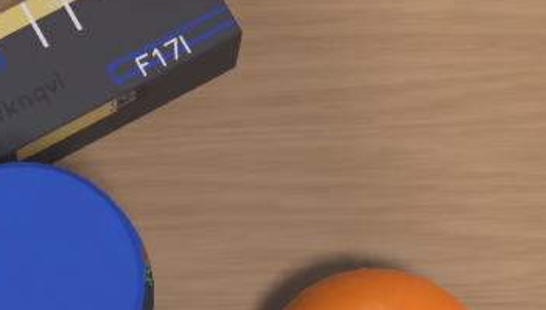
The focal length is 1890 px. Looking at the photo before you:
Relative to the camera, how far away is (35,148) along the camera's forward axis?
2.056 ft

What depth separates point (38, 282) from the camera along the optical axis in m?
0.506

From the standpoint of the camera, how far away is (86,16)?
2.070 feet

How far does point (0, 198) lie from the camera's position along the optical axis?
511 millimetres

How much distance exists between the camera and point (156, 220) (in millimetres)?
654

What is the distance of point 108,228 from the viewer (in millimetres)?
512

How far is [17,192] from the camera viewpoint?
0.512 metres

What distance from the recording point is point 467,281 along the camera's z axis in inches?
25.89

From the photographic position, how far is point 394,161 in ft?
2.188
